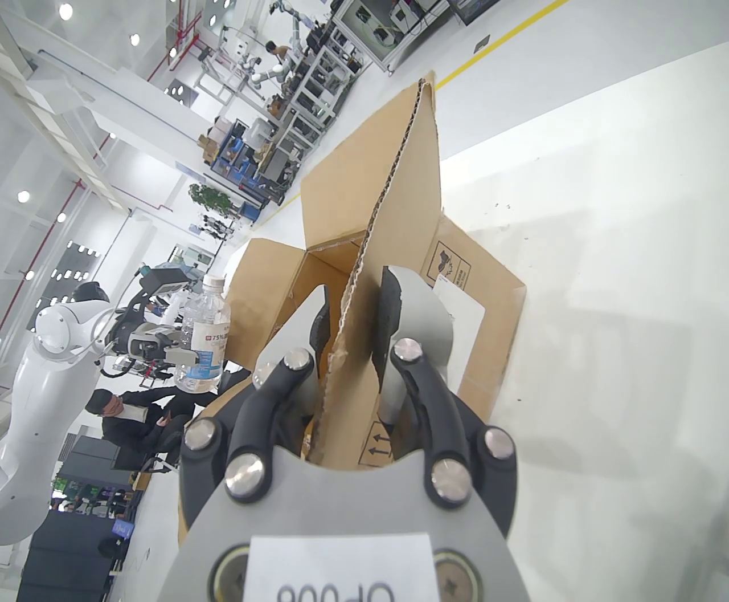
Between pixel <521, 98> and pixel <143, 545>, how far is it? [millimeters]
about 5514 millimeters

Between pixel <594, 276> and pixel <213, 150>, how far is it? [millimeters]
about 5818 millimeters

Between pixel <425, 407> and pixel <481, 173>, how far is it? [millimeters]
about 468 millimeters

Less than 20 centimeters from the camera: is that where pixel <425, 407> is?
yep

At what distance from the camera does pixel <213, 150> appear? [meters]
about 4.745 meters

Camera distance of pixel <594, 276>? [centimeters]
about 24.8 centimeters

